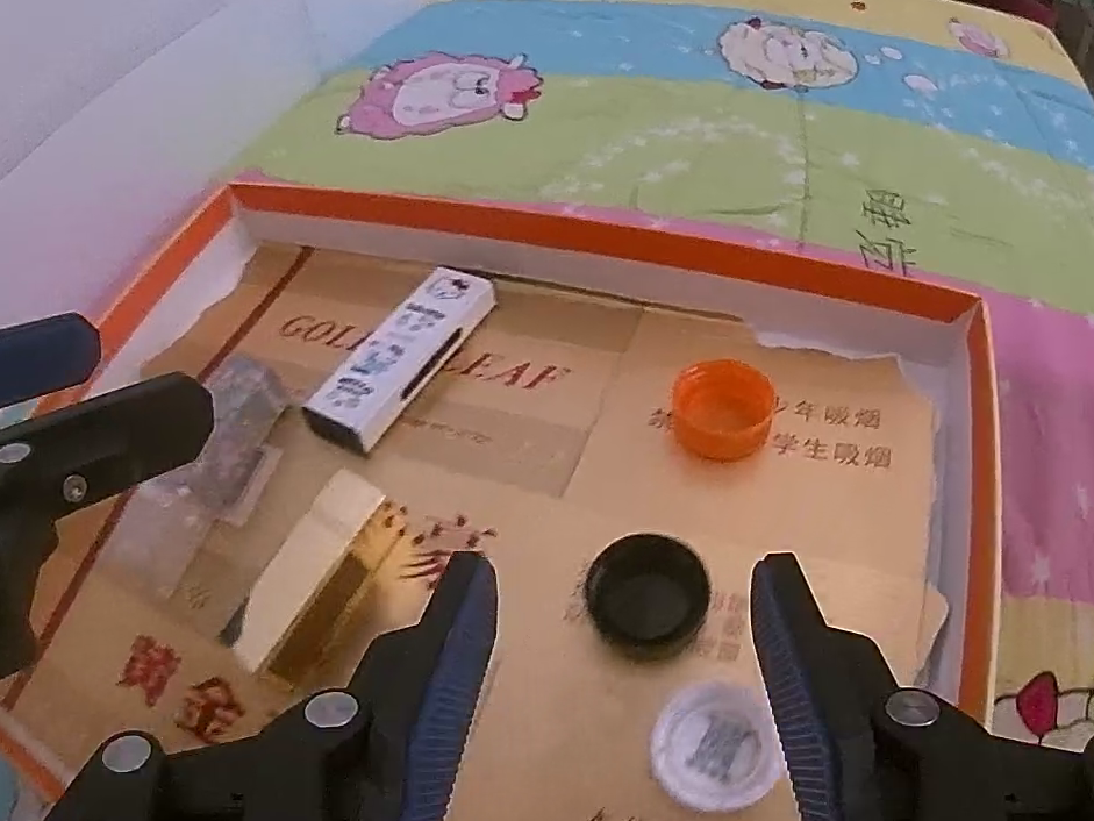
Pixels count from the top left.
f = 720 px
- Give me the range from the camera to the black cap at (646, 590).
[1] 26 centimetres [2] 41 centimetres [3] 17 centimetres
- 3
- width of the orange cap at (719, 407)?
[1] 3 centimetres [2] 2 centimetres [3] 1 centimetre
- 1
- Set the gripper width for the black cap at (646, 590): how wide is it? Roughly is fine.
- 3 centimetres.
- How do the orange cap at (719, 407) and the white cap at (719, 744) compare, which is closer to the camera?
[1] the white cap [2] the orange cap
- 1
